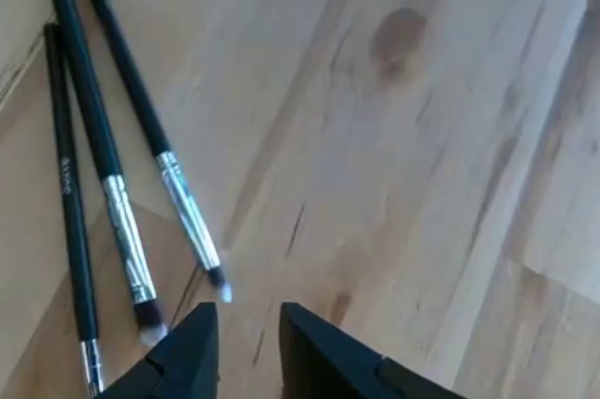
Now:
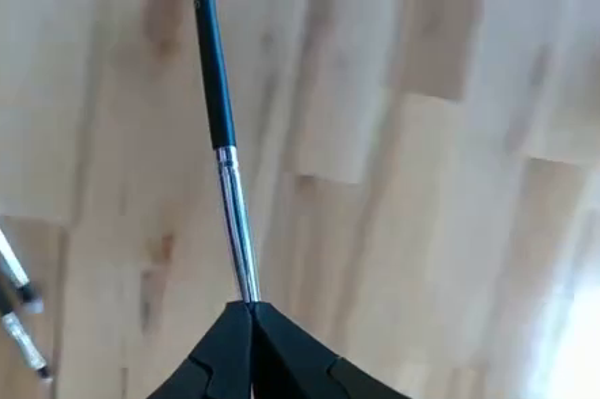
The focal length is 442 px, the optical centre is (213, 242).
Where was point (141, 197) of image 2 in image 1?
[321, 234]
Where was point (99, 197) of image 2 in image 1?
[268, 217]
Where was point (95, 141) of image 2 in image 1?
[283, 148]
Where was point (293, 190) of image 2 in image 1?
[516, 285]
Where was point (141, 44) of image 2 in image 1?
[366, 60]
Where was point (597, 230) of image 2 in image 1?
out of view
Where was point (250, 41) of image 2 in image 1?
[489, 95]
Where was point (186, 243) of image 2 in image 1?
[364, 314]
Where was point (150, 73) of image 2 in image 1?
[367, 94]
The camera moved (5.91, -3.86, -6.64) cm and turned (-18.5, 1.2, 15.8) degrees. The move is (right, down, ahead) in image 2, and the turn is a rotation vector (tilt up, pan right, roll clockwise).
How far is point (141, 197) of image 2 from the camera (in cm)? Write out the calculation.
In image 1: (321, 234)
Lens distortion: small
Corrected for the turn = (321, 234) rotated by (18.5, -1.2, -15.8) degrees = (291, 57)
Shift in x = 291 - 141 = 150 px
Pixels from centre = 291 - 213 = 78 px
Depth = (focal length × move right - pixels from centre × move ahead) / shift = (442 × 5.91 - 78 × (-6.64)) / 150 = (2612.22 - (-517.92)) / 150 = 3130.14 / 150 = 20.9 cm
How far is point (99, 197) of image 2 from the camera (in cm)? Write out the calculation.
In image 1: (268, 217)
Lens distortion: small
Corrected for the turn = (268, 217) rotated by (18.5, -1.2, -15.8) degrees = (232, 53)
Shift in y = 53 - 197 = -144 px
Pixels from centre = 53 - 242 = -189 px
Depth = (focal length × move down - pixels from centre × move ahead) / shift = (442 × (-3.86) - (-189) × (-6.64)) / (-144) = (-1706.12 - 1254.96) / (-144) = -2961.08 / (-144) = 20.6 cm
